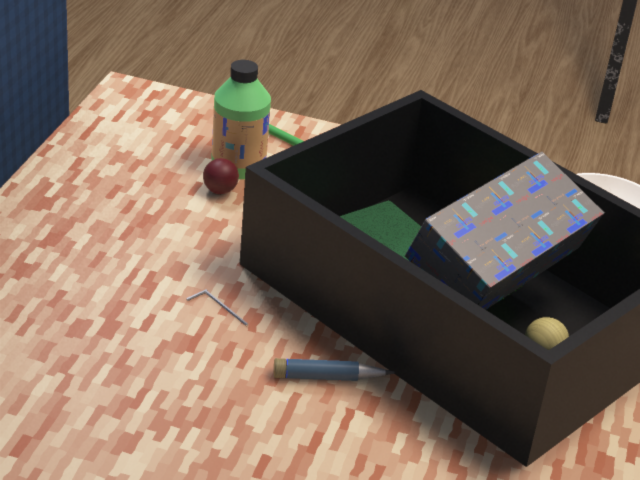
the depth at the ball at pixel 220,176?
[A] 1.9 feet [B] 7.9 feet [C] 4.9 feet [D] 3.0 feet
[C]
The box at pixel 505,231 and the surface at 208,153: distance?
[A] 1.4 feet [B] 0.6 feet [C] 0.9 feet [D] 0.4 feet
[A]
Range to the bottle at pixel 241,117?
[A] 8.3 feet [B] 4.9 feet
[B]
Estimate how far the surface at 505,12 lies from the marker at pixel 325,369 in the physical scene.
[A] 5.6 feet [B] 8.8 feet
[B]
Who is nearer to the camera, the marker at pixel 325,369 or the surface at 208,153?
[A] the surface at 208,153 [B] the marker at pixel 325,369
[B]
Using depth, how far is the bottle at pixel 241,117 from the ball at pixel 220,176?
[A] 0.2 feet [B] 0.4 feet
[A]
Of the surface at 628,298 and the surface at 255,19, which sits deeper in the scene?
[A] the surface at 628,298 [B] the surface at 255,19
[B]
